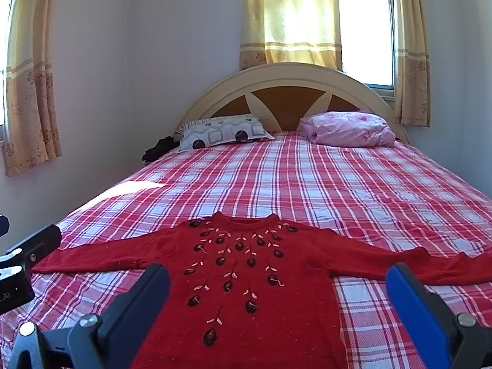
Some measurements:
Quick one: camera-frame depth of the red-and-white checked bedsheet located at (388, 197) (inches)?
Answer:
30.7in
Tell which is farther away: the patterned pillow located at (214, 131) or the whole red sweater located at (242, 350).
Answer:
The patterned pillow
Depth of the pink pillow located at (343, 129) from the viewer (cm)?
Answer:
148.8cm
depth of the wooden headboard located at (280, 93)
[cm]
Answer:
186.5cm
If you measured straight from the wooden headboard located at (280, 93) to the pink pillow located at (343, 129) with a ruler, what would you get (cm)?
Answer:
64.8cm
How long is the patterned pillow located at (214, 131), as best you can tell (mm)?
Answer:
516mm
